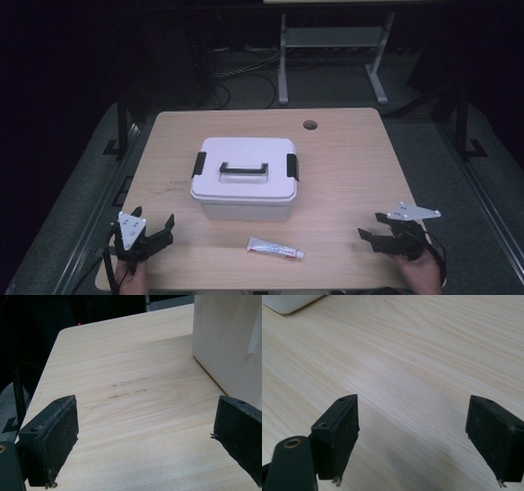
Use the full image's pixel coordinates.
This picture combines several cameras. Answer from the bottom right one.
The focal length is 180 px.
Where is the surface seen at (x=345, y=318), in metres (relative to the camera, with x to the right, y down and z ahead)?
(-0.053, -0.084, 0.202)

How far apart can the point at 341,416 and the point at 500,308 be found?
22.3cm

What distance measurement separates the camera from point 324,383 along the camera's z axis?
15.6 centimetres

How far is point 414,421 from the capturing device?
13.4 centimetres

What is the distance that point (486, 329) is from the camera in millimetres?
185

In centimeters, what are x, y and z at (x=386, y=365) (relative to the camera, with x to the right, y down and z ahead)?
(-0.6, -2.5, 16.3)

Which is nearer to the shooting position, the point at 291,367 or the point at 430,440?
the point at 430,440

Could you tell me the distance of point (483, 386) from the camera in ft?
0.49

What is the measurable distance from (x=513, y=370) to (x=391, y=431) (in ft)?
0.40

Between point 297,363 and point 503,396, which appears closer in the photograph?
point 503,396

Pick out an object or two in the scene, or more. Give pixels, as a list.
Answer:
- box (286, 301)

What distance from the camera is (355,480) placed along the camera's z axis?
0.11m

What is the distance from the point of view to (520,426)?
0.215 ft

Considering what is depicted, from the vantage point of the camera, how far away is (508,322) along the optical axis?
0.19 meters

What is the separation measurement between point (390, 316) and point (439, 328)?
5.7 centimetres

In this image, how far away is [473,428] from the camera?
0.09 m

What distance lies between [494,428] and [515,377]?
103 millimetres

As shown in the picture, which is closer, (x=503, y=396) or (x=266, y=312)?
(x=503, y=396)
